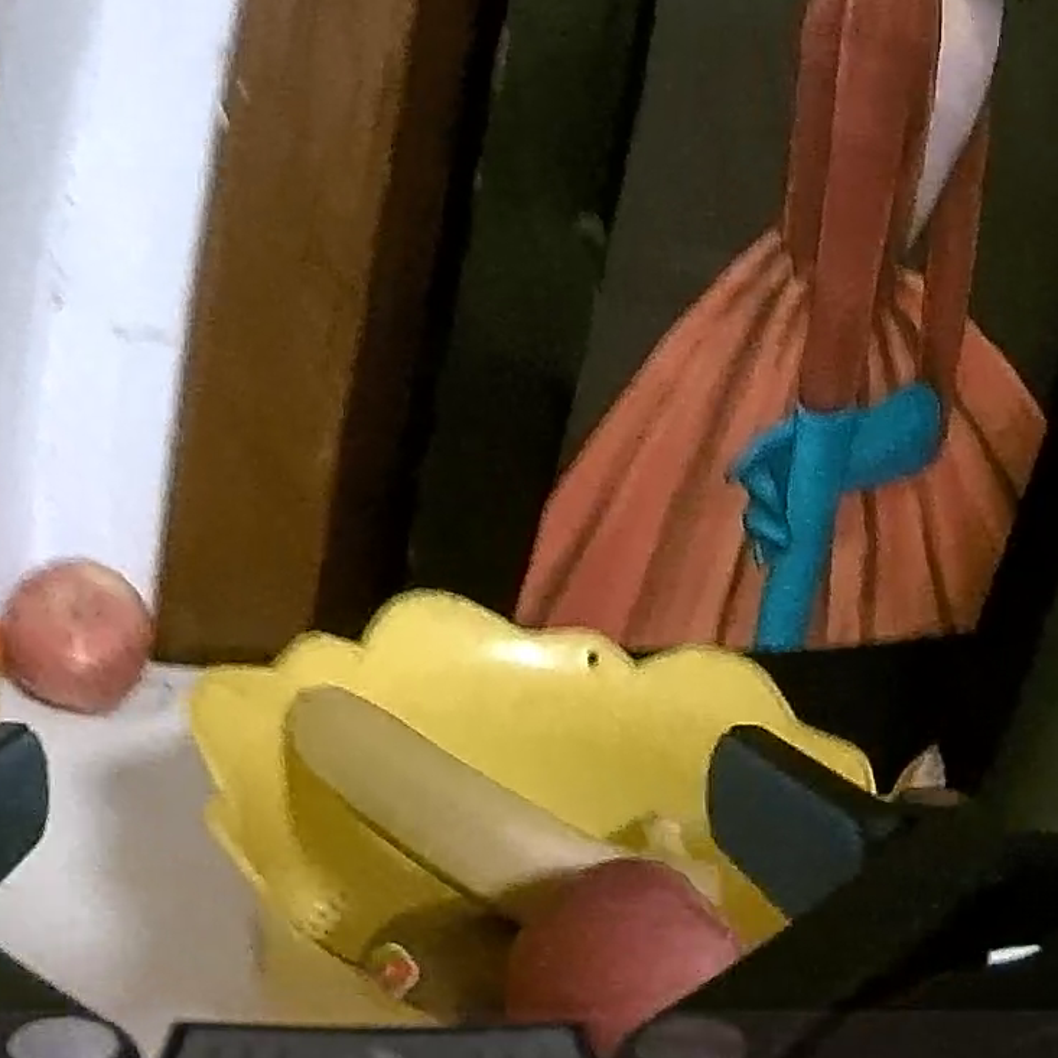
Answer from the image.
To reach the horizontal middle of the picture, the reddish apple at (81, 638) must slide right.
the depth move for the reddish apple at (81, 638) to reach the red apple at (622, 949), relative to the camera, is closer
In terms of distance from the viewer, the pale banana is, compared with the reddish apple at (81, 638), closer.
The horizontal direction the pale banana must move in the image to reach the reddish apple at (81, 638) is left.
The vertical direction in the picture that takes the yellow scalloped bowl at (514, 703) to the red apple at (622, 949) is down.
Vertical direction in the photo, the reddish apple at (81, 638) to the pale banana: down.
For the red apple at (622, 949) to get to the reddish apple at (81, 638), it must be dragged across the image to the left.
